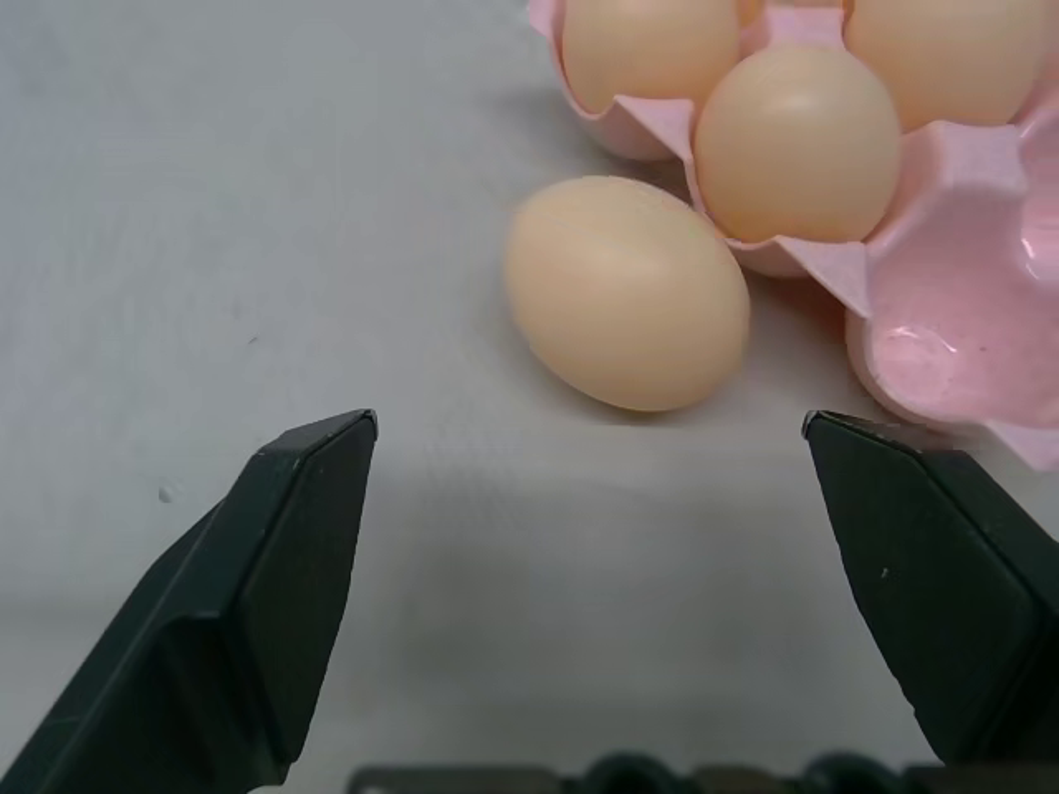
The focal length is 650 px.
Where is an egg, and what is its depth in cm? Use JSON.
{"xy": [626, 288], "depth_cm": 11.2}
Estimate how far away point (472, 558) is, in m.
0.116
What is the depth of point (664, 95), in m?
0.135
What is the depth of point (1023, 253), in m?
0.131
